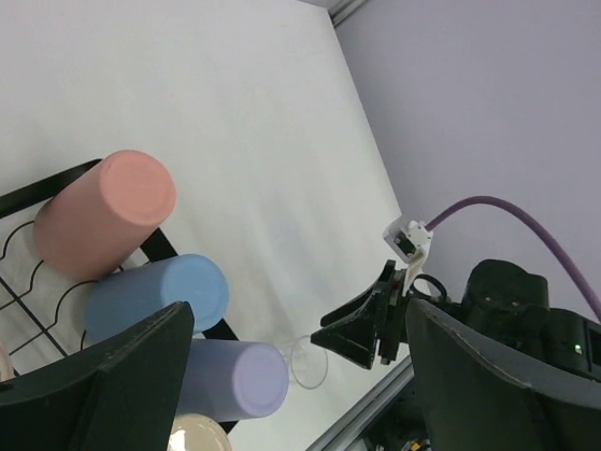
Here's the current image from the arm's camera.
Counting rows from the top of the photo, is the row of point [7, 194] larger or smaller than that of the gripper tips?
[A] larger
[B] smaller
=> [B]
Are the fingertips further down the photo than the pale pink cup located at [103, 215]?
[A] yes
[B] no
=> [A]
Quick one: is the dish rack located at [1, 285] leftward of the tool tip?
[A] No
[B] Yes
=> [B]
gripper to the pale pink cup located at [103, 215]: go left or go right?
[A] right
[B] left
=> [B]
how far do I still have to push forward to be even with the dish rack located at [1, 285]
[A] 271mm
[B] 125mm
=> [B]
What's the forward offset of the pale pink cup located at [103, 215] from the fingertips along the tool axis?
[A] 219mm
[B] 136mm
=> [B]
